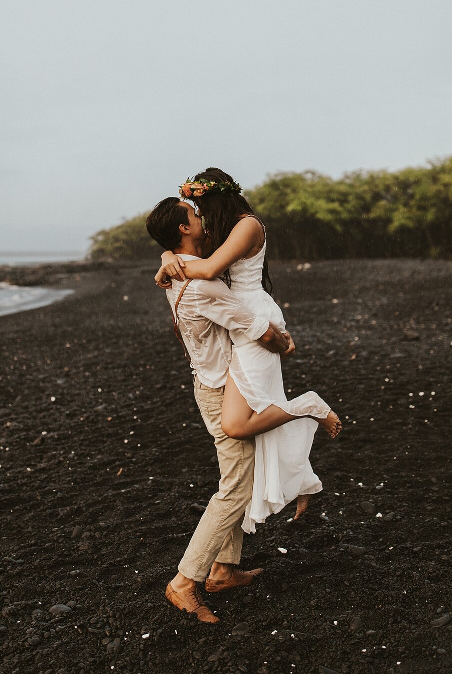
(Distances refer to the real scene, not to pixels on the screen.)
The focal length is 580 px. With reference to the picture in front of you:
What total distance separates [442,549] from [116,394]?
16.5ft

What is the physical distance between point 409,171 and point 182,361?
2393cm

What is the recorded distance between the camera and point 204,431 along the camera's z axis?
6.37 meters

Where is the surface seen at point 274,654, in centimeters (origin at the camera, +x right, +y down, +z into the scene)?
(26, 167, 303)

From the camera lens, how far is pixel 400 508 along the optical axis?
14.9ft

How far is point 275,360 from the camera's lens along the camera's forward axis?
3.26 meters

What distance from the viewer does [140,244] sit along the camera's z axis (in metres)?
38.3

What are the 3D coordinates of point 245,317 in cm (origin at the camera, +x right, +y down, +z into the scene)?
(10, -10, 304)

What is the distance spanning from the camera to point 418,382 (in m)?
7.76

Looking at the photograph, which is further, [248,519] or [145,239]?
[145,239]

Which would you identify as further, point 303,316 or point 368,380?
point 303,316

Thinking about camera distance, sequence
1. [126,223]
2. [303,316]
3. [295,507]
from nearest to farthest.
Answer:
[295,507], [303,316], [126,223]

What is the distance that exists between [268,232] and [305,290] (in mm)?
14124

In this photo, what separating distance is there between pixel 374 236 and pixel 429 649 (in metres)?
28.6

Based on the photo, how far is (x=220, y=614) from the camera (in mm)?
3391

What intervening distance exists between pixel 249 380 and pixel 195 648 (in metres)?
1.48

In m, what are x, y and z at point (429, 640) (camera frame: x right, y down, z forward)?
(1.10, 1.63, 3.10)

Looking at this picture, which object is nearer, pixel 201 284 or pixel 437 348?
pixel 201 284

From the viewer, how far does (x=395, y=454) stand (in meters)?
5.56

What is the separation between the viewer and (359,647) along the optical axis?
3.08 meters

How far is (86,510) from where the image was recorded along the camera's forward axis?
479cm

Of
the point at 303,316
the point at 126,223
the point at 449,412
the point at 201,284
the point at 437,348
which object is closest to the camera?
the point at 201,284

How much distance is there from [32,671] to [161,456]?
111 inches
